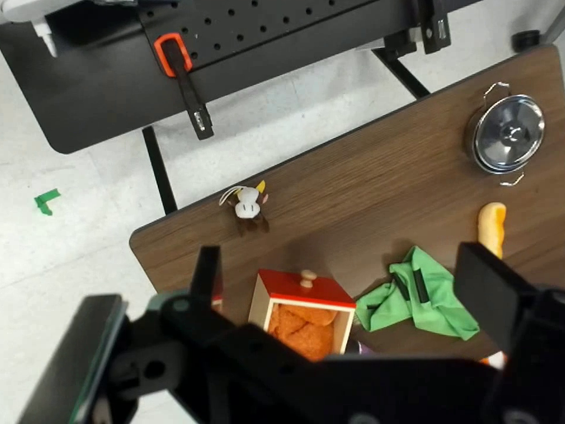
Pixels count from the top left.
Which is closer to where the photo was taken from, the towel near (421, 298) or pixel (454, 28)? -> towel near (421, 298)
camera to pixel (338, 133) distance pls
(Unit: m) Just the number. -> 1.338
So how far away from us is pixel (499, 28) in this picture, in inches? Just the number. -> 51.1
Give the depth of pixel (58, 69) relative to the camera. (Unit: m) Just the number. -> 0.447
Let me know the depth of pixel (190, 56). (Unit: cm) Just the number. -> 45.6
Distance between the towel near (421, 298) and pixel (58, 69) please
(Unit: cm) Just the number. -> 55.9
